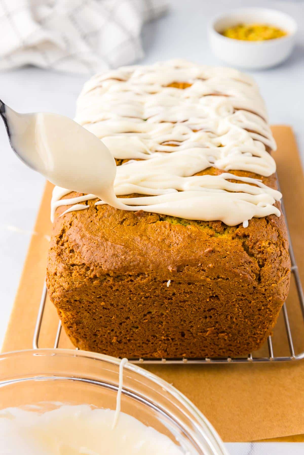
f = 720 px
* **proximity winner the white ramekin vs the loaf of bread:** the loaf of bread
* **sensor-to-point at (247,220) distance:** 37.4 centimetres
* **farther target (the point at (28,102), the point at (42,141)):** the point at (28,102)
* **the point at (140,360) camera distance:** 40.1 centimetres
